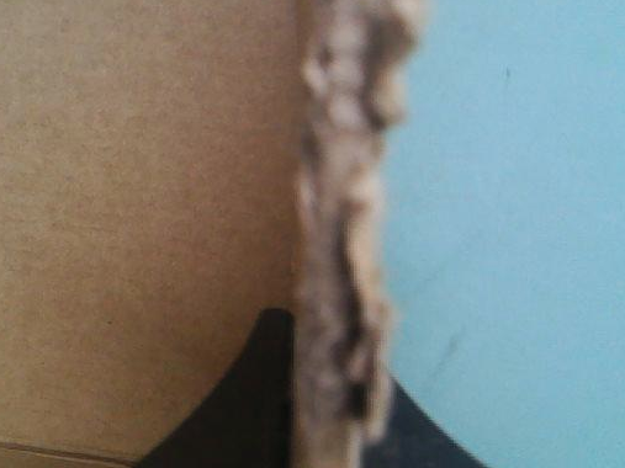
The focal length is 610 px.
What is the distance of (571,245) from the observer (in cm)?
31.1

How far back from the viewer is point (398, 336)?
0.309 metres

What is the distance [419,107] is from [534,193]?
0.237ft

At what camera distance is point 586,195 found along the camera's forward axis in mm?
311

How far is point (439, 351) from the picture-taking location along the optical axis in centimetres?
30.8

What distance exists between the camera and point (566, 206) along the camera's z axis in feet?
1.021

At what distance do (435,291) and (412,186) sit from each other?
0.177ft

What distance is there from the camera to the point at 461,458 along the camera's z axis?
0.073 m

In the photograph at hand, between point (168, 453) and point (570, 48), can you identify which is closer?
point (168, 453)

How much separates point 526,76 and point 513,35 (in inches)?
0.91

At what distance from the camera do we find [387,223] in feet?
1.020

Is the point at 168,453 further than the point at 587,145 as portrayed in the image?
No

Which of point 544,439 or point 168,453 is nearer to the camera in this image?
point 168,453

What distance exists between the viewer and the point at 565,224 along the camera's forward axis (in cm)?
31.1

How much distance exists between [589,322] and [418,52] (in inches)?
6.26

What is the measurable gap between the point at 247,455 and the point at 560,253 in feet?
0.892

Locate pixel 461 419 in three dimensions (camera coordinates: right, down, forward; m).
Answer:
(0.072, 0.090, 0.307)

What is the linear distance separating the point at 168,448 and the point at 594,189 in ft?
0.953

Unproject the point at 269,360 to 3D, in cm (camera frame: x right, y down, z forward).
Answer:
(-0.7, 2.0, 9.8)

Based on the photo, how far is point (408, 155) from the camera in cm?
31.2

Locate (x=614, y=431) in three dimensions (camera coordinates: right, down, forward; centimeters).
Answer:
(14.6, 9.5, 30.7)
